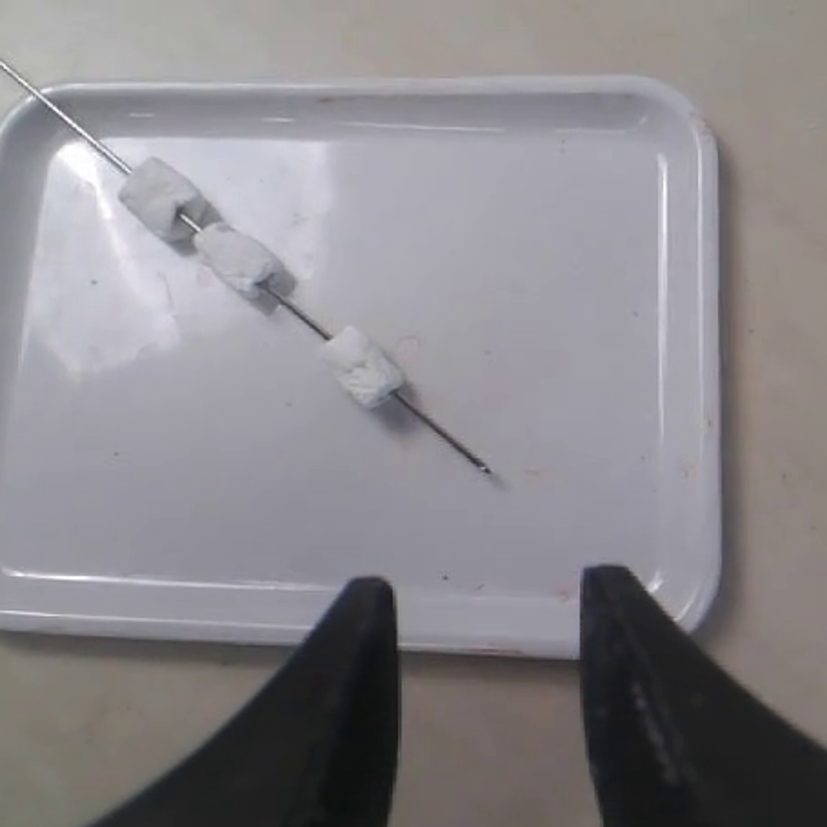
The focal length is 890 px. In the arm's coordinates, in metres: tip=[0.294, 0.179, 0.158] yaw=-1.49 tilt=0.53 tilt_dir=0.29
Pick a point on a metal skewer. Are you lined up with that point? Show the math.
Metal skewer: at (31, 89)
Where the gripper would land: (537, 588)
Gap right in the image ≈ -0.189 m
Gap up in the image ≈ 0.179 m
Image right, in the arm's axes = (cos(yaw), sin(yaw)) = (cos(-1.49), sin(-1.49)) = (0.081, -0.997)
Image up, in the arm's axes = (-sin(yaw), cos(yaw)) = (0.997, 0.081)
Move = gap right * image right + gap up * image up = -0.189 * (0.081, -0.997) + 0.179 * (0.997, 0.081) = (0.163, 0.203) m
Goal = tip + move = (0.294, 0.179) + (0.163, 0.203) = (0.457, 0.382) m
Length of the move = sqrt(0.163^2 + 0.203^2) = 0.260 m
Lined up (within 0.02 m)? 0.260 >= 0.02, so no
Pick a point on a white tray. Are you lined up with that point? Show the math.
White tray: at (160, 471)
Where the gripper would land: (537, 588)
Gap right in the image ≈ -0.129 m
Gap up in the image ≈ 0.038 m
Image right, in the arm's axes = (cos(yaw), sin(yaw)) = (cos(-1.49), sin(-1.49)) = (0.081, -0.997)
Image up, in the arm's axes = (-sin(yaw), cos(yaw)) = (0.997, 0.081)
Move = gap right * image right + gap up * image up = -0.129 * (0.081, -0.997) + 0.038 * (0.997, 0.081) = (0.027, 0.132) m
Goal = tip + move = (0.294, 0.179) + (0.027, 0.132) = (0.321, 0.311) m
Length of the move = sqrt(0.027^2 + 0.132^2) = 0.135 m
Lined up (within 0.02 m)? 0.135 >= 0.02, so no
